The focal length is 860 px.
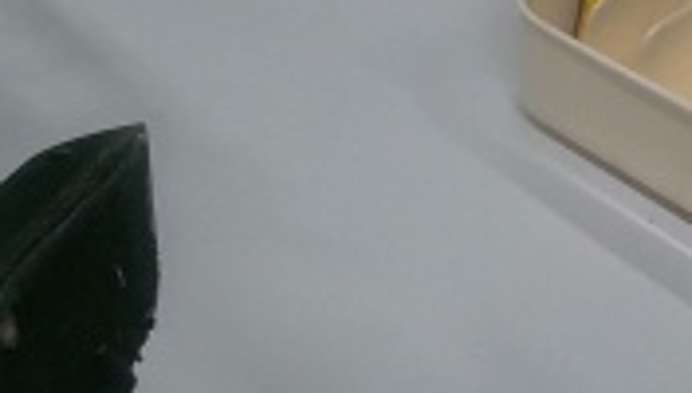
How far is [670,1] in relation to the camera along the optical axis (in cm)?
30.0

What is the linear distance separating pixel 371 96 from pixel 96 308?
27.4 cm

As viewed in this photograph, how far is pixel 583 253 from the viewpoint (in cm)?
28.5

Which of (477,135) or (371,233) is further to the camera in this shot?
(477,135)

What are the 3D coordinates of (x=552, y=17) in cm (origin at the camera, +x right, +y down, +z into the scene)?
(8.1, -7.0, 32.6)

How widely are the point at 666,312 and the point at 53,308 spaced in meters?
0.234

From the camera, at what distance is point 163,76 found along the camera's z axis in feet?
1.171

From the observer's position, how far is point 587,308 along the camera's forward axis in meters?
0.269

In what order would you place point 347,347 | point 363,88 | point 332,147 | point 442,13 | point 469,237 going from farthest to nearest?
point 442,13 → point 363,88 → point 332,147 → point 469,237 → point 347,347

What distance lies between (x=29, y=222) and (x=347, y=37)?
31.5 cm

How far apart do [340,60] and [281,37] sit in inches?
1.24

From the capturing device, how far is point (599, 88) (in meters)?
0.285

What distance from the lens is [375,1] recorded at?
1.298ft

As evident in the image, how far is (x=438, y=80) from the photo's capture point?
35.3cm

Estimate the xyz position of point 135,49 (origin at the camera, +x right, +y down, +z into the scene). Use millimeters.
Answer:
(-90, -64, 371)

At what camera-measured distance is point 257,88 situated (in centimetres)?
35.1

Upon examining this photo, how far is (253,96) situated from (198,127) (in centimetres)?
2.8

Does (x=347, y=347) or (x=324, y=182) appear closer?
(x=347, y=347)

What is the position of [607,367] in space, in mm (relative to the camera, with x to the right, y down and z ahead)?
(78, 51, 253)

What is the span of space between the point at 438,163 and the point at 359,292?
0.223ft

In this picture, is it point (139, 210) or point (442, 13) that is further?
point (442, 13)

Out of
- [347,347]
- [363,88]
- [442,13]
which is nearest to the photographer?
[347,347]

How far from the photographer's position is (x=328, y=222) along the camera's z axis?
0.297 m
